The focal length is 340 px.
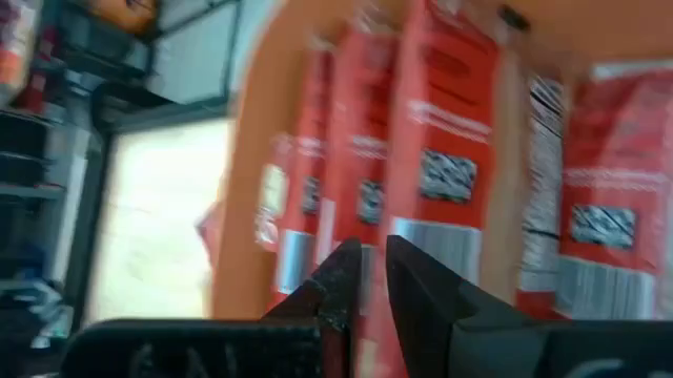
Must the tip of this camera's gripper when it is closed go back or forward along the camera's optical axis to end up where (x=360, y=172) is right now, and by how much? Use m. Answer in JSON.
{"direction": "forward", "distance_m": 0.027}

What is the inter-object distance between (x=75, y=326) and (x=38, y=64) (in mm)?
2527

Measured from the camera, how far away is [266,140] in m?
0.17

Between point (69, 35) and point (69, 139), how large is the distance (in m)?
1.52

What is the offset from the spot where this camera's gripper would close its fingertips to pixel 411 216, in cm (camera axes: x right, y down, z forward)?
(1.5, -1.0, 0.7)

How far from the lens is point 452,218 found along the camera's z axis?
122 mm

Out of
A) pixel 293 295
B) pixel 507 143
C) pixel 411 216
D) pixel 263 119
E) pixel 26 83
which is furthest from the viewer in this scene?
pixel 26 83

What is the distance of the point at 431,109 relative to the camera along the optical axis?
0.399 ft

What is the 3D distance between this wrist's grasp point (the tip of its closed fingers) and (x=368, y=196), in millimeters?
30

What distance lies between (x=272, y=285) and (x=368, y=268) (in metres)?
0.06

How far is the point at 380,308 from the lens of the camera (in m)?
0.12

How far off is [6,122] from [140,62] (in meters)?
1.82

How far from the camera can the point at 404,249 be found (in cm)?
9.2

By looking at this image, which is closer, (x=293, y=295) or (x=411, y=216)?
(x=293, y=295)

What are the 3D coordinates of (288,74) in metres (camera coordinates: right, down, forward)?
(-0.024, -0.058, 0.165)

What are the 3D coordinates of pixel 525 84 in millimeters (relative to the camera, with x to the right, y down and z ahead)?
(85, -49, 153)

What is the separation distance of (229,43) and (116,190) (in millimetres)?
1676

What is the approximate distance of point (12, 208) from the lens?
231.7 cm

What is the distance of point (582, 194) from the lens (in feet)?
0.51

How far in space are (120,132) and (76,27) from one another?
7.977 feet

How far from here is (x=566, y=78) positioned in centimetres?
16.3

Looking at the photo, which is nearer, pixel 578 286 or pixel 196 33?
pixel 578 286

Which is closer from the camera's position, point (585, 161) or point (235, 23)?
point (585, 161)

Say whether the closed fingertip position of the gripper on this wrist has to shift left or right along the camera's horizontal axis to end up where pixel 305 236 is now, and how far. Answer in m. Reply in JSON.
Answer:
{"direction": "left", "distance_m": 0.025}

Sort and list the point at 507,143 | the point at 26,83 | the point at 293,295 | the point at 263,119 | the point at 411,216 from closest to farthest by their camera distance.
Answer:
the point at 293,295 → the point at 411,216 → the point at 507,143 → the point at 263,119 → the point at 26,83

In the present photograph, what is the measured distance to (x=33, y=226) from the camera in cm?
238.2

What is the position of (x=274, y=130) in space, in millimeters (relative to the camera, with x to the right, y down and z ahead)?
(-31, -30, 168)
